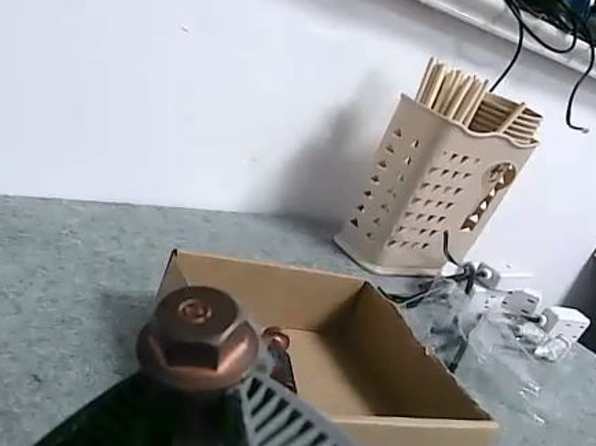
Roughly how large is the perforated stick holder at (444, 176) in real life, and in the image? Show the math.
Physical size ≈ 15.7 cm
Edges: (397, 274), (466, 127)
Size in pixels = √((466 - 397)² + (274 - 127)²) = 162 px
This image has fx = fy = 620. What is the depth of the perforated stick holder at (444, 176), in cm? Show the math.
Depth = focal length · physical size / size in pixels = 620 · 15.7 / 162 = 60.1 cm
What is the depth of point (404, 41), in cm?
62.2
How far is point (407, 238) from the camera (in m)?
0.61
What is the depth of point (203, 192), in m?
0.59
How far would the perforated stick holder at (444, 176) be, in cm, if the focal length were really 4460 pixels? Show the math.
Depth = focal length · physical size / size in pixels = 4460 · 15.7 / 162 = 432.2 cm
